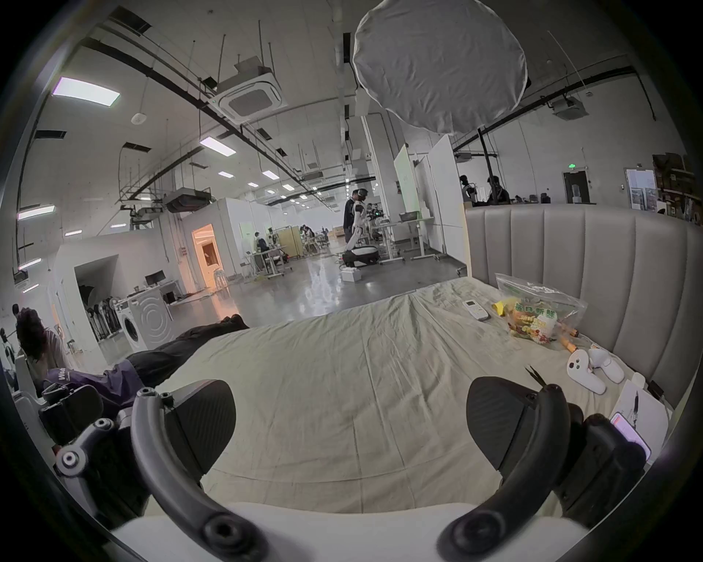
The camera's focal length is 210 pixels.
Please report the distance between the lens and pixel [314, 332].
833 millimetres
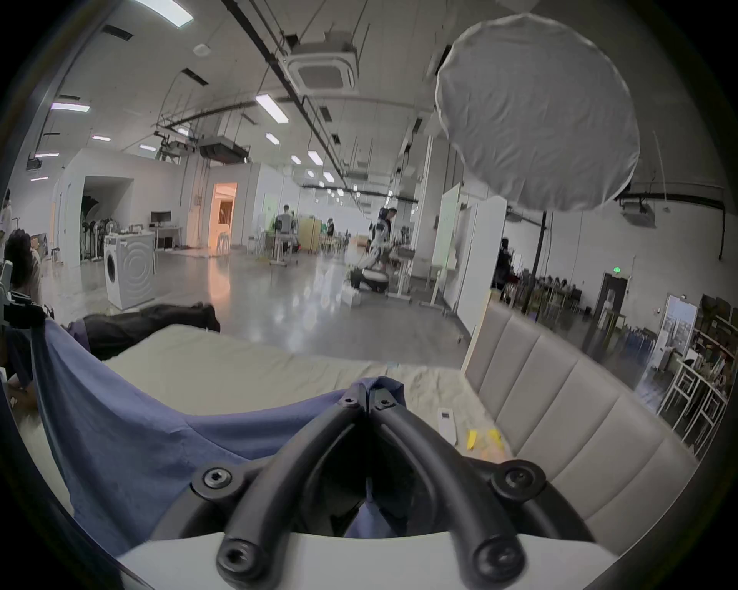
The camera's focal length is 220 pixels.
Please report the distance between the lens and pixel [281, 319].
2339 millimetres
